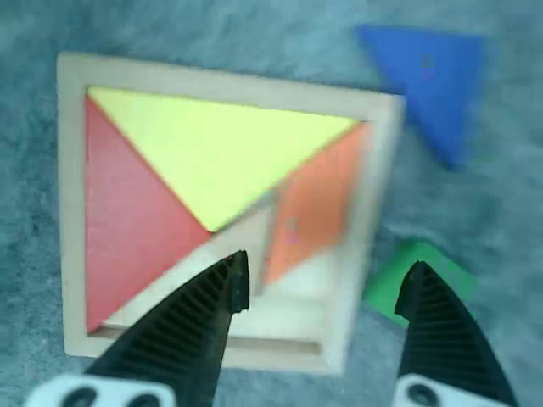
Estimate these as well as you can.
viewer distance to the spot at <64, 27>: 151 millimeters.
yellow triangle position in the image: <225, 152>
the spot at <83, 19> distance from lens: 151 millimeters.
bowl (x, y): No bowl visible.
depth of the wooden tray seen at <73, 212>: 162 millimeters.
blue triangle position in the image: <433, 76>
